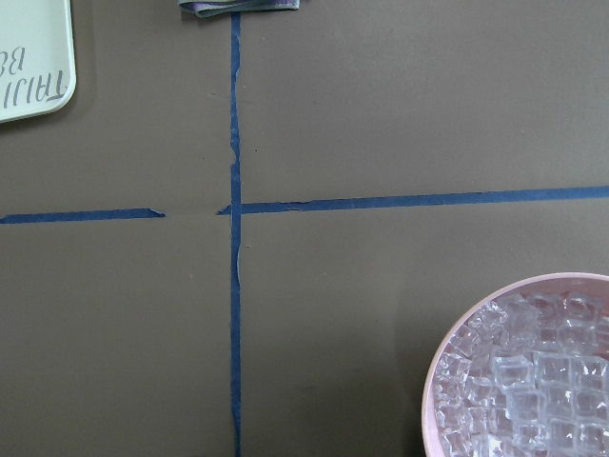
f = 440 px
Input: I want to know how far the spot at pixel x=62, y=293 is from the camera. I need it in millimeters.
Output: 456 mm.
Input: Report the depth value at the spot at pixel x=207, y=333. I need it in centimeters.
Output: 42.9 cm.
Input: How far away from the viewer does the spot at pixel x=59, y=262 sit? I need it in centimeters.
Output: 46.0 cm.
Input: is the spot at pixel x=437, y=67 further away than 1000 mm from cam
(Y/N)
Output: N.
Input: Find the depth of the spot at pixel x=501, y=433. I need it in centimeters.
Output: 33.4 cm.
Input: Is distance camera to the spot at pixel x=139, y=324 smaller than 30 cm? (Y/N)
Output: N.
